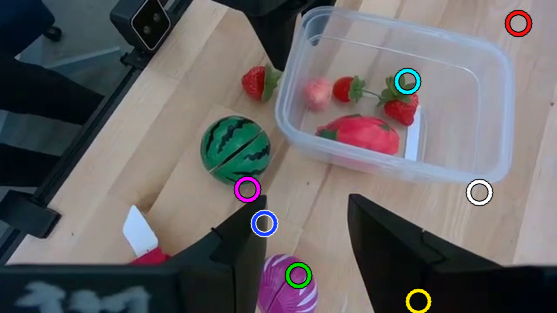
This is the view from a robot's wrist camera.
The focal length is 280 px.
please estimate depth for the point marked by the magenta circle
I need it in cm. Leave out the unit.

27.6

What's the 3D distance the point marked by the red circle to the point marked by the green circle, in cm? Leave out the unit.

38.4

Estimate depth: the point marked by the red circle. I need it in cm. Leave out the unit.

33.2

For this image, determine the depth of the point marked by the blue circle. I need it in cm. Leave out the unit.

9.0

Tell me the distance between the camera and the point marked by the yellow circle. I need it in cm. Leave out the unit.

6.1

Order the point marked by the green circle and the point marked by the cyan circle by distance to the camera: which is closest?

point marked by the green circle

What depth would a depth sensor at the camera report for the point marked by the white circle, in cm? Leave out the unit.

27.7

